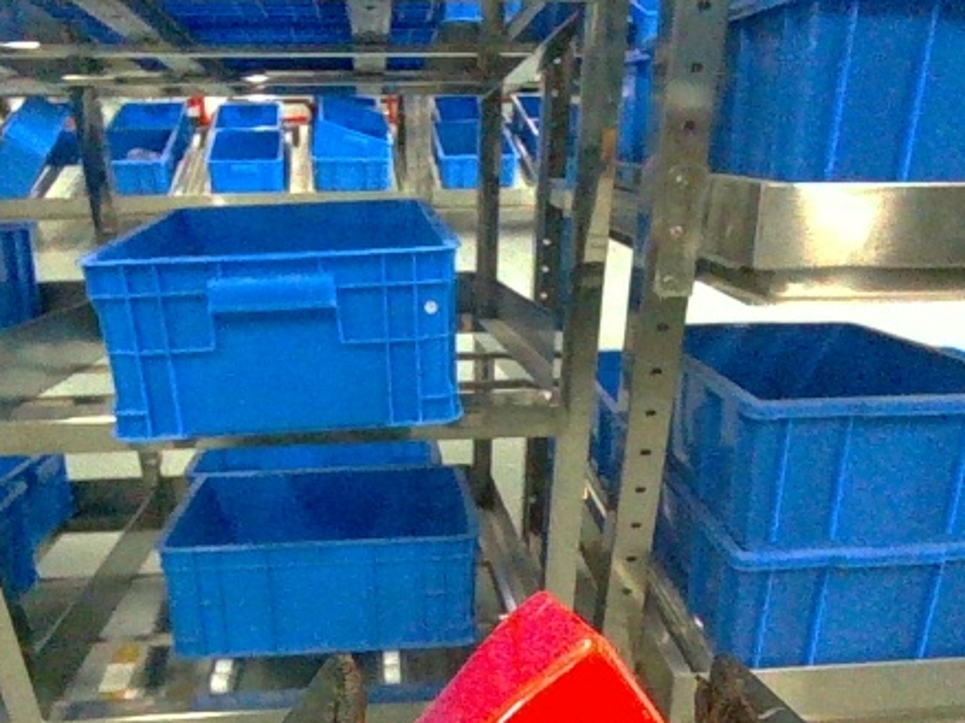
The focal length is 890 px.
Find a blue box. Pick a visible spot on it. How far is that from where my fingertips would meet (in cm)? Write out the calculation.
Where the fingertips would meet: at (532, 695), depth: about 10.1 cm
Blue box: at (297, 561), depth: about 116.1 cm
Forward = object depth - fingertip depth = 116.1 - 10.1 = 106.0 cm
Right of the fingertips: about -21.3 cm
Down from the fingertips: about 6.5 cm
Distance = sqrt(forward^2 + right^2 + down^2) = sqrt(106.0^2 + (-21.3)^2 + 6.5^2) = 108.3 cm
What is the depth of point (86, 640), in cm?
130.4
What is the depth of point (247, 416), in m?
0.802
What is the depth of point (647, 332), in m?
0.931
